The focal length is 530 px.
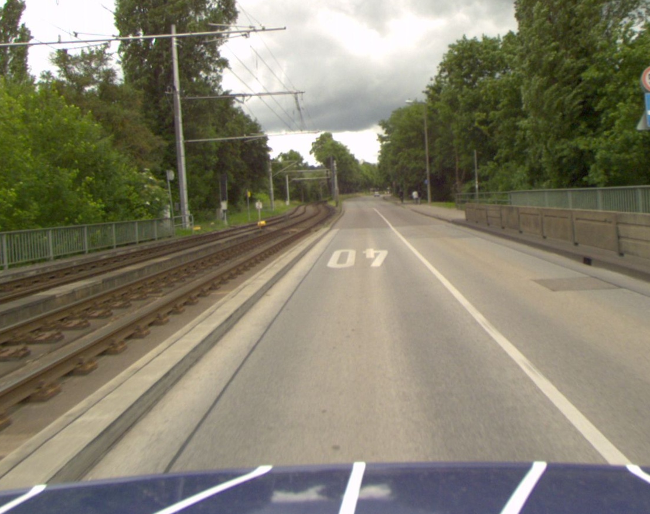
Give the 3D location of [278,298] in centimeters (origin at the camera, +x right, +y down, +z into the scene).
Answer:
(-74, 66, 913)

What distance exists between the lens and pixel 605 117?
2377 cm

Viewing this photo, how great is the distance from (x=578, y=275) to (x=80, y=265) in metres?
13.5

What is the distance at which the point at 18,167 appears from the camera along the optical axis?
16.8 meters

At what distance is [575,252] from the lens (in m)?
11.6

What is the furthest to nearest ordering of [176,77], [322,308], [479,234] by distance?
[176,77]
[479,234]
[322,308]

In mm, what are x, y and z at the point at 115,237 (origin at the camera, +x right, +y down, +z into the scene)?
(-7862, -832, 20937)

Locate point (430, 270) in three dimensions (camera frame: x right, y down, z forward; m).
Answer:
(2.33, 0.27, 11.55)

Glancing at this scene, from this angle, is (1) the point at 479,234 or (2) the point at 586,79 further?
(2) the point at 586,79

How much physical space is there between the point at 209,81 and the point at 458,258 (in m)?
27.1

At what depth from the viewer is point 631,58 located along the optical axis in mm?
21603

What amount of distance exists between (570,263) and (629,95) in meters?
15.9

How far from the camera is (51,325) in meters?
7.79

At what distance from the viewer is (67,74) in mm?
26523

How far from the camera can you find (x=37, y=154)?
20.8 meters

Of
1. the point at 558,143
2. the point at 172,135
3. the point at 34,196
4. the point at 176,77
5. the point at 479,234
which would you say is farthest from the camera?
the point at 172,135

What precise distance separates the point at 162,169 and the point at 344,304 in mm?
23521

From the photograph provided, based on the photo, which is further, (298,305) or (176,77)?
(176,77)

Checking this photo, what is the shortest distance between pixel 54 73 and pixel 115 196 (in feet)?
31.4

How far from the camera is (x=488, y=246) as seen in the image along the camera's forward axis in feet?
52.1

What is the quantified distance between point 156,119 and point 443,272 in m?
29.5

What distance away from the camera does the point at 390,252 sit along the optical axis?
52.2 feet

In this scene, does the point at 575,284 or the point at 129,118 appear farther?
the point at 129,118
